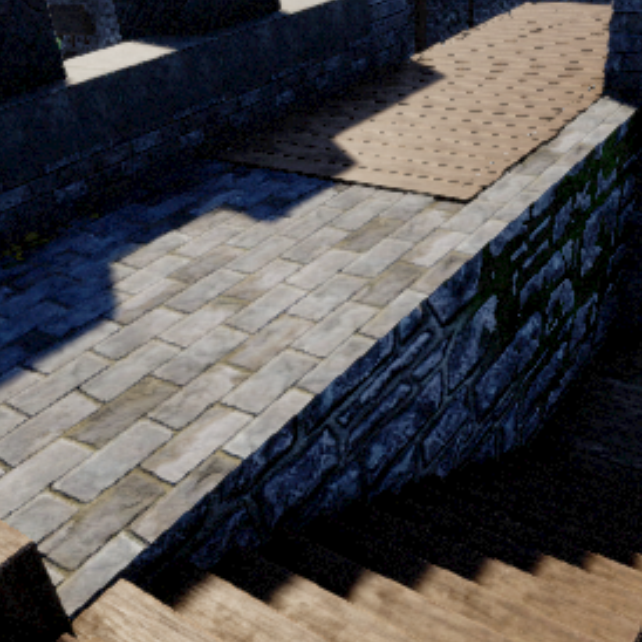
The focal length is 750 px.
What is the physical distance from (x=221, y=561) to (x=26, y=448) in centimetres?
122

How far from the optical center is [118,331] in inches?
194

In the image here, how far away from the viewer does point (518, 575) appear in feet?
13.4

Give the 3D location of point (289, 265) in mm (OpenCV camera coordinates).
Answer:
(-227, -384, 5530)

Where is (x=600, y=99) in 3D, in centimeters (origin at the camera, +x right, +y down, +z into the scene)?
(304, -237, 824)

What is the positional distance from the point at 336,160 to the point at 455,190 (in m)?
1.42

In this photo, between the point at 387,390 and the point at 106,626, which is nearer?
the point at 106,626

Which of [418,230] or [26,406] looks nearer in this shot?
[26,406]

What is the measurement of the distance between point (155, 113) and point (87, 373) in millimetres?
3519

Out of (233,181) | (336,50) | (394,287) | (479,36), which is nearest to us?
(394,287)

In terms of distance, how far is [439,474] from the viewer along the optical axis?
5828 mm

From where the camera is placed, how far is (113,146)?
6929mm

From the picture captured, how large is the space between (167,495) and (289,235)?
2.91 meters

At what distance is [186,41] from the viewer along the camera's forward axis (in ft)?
25.1

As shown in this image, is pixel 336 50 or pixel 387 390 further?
pixel 336 50

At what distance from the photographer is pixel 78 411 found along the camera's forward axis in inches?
166

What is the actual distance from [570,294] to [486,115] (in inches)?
82.5

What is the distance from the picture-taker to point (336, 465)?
445cm

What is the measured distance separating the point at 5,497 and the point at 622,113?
270 inches

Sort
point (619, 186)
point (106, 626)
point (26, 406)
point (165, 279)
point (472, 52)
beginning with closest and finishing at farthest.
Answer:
point (106, 626) → point (26, 406) → point (165, 279) → point (619, 186) → point (472, 52)

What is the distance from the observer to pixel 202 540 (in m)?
3.56

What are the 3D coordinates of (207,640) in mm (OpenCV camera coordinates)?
(-437, 1241, 2825)

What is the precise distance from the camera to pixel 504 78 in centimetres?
921
